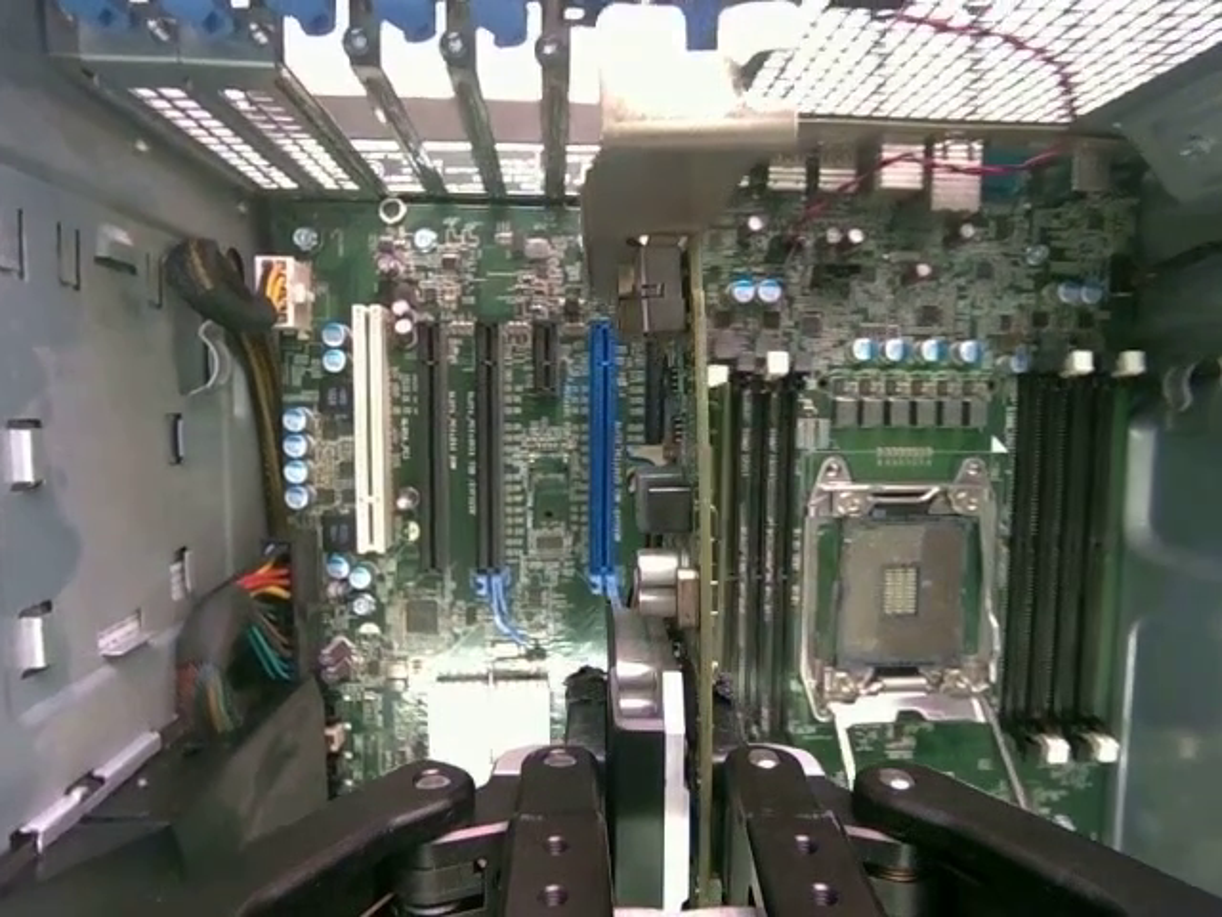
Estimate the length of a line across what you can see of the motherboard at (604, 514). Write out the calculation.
Physical span ≈ 31.2 cm
Edges: (294, 521), (1113, 504)
Span in pixels = √((1113 − 294)² + (521 − 504)²) = 819 px
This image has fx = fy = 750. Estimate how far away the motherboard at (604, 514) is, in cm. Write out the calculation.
Depth = focal length × physical span ÷ span in pixels = 750 × 31.2 ÷ 819 = 28.6 cm
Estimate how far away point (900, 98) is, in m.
0.222
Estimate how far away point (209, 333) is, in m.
0.220
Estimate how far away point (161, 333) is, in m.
0.204
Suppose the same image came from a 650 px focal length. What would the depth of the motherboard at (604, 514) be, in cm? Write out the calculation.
Depth = focal length × physical span ÷ span in pixels = 650 × 31.2 ÷ 819 = 24.8 cm
